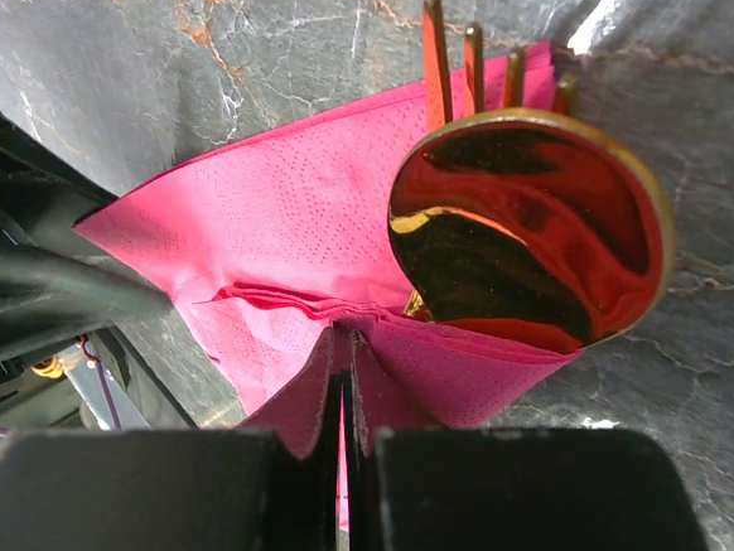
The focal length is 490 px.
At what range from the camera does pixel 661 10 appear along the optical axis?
0.07 metres

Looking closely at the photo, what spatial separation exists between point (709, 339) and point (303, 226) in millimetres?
95

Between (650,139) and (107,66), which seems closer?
(650,139)

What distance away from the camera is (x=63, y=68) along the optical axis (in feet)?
0.73

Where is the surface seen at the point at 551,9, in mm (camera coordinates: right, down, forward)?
(27, -40, 73)

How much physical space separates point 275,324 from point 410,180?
0.308 feet

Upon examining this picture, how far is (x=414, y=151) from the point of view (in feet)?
0.27

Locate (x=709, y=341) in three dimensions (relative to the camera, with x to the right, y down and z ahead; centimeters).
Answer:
(5.5, 1.0, 8.0)

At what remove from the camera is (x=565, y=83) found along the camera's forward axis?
0.07 m

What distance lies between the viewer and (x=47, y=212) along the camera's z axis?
18.5 cm

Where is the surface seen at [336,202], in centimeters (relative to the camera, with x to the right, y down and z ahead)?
(-0.8, -1.8, 12.4)

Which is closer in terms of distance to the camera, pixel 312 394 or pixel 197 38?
pixel 312 394

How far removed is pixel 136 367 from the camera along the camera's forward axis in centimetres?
41.3

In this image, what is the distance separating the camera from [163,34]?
0.15 meters

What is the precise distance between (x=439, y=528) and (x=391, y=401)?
0.197 feet

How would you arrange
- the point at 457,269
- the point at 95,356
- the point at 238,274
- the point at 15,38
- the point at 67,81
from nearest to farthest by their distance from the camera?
the point at 457,269 → the point at 238,274 → the point at 67,81 → the point at 15,38 → the point at 95,356

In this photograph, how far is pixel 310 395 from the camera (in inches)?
3.67

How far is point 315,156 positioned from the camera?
12.1cm

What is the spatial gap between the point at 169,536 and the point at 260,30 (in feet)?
0.39

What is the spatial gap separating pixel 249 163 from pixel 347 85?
0.148 ft

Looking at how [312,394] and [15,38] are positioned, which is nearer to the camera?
[312,394]

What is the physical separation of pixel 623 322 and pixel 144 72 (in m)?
0.17

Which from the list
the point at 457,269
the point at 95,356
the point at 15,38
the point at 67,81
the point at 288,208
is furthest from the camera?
the point at 95,356
